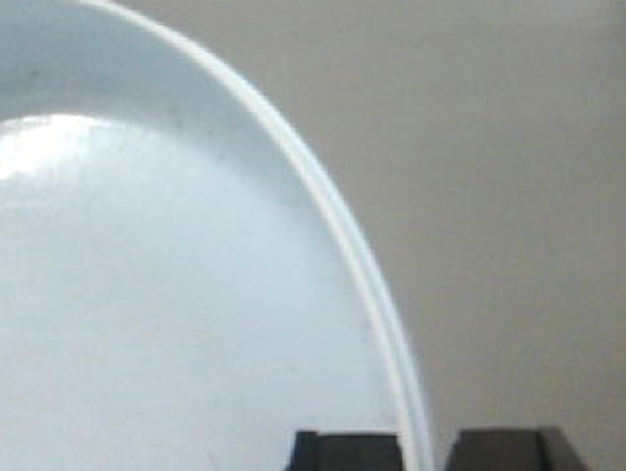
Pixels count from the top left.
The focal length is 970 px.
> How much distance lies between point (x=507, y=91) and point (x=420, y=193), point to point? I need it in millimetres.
294 mm
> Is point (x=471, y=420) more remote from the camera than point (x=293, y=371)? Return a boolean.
true
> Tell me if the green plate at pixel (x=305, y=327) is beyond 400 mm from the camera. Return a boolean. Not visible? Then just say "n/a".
n/a
